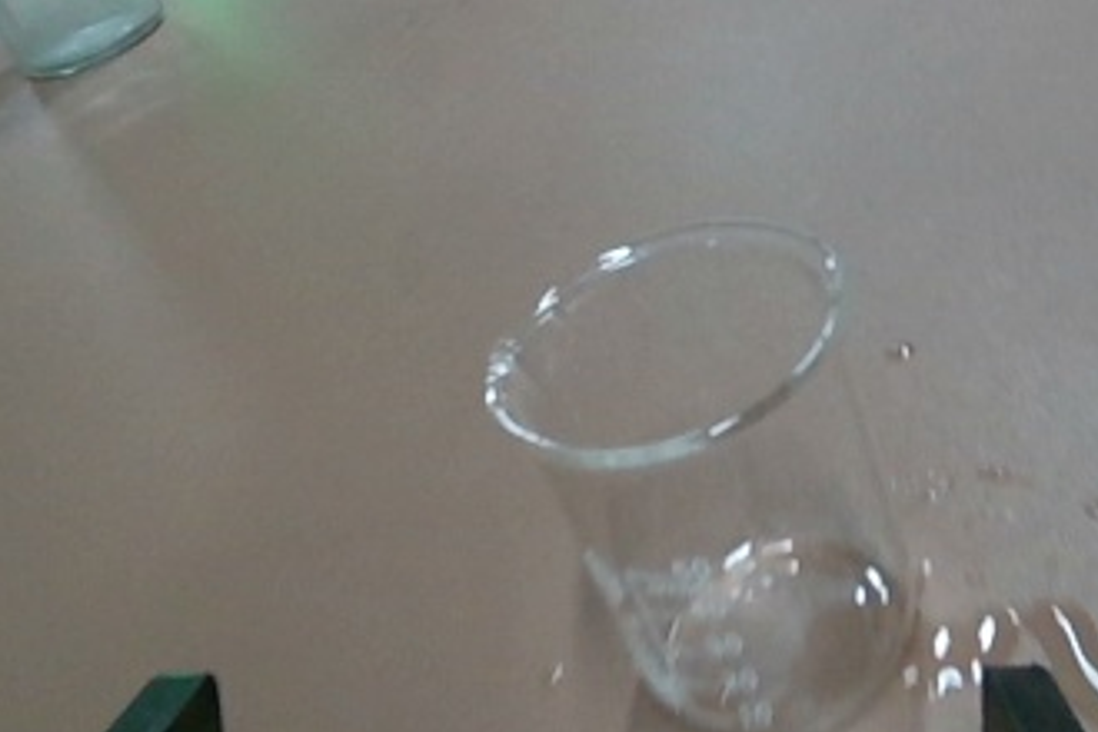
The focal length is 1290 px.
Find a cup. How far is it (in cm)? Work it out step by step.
Pixel: (776, 560)
Opposite edges: (569, 520), (869, 458)
Span in the image = sqrt((869 - 569)^2 + (520 - 458)^2) = 306 px
Real span ≈ 5.5 cm
Distance = focal length * real span / span in the image = 1290 * 5.5 / 306 = 23.2 cm
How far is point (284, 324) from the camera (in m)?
0.337
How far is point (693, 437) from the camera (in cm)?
21.2
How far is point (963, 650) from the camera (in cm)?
19.2
